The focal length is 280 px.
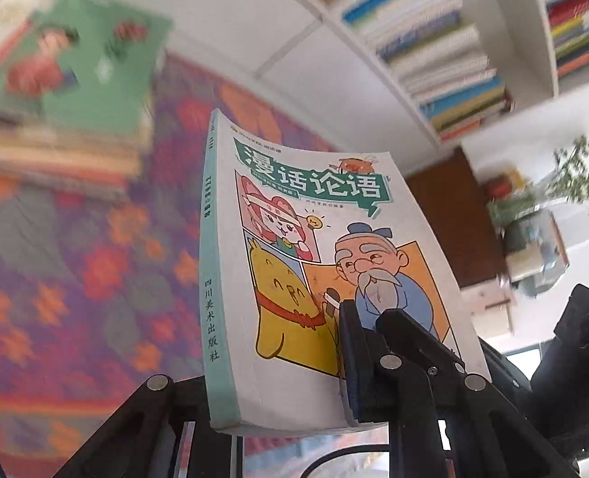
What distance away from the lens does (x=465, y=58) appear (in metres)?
0.425

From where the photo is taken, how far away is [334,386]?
89 millimetres

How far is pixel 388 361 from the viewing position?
0.078 metres

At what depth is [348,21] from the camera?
38.3 centimetres

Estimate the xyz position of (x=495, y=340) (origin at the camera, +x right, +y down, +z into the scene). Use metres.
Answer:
(1.308, 0.684, 1.399)

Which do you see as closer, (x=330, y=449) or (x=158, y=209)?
(x=158, y=209)

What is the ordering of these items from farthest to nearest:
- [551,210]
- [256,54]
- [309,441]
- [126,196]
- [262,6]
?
[551,210]
[256,54]
[262,6]
[309,441]
[126,196]

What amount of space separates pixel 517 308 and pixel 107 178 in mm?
2003

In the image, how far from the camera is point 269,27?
1.180 ft

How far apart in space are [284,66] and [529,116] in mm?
640

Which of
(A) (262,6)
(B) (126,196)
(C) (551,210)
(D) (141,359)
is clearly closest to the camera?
(D) (141,359)

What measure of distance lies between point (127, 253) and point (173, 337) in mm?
83

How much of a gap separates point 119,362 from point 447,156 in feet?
2.693

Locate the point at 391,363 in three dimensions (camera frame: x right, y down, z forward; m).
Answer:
(0.030, 0.039, 0.077)

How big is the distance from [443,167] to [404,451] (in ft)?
2.554

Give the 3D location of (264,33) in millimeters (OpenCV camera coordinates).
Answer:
(-57, -341, 371)

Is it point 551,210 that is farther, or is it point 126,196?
point 551,210

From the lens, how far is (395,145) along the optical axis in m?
0.652

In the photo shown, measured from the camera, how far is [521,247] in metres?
0.569

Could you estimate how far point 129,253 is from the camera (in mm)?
213

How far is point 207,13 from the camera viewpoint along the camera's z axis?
320 mm

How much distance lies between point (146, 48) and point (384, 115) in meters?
0.502
